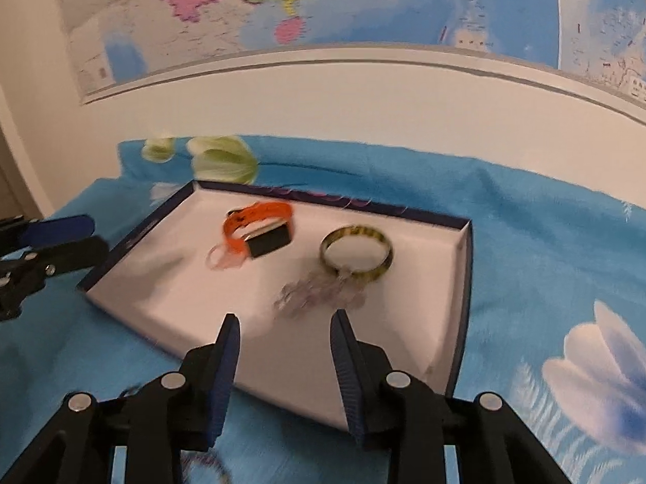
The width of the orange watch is 0.06 meters.
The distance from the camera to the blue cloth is 0.24 meters.
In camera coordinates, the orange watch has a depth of 0.27 meters.
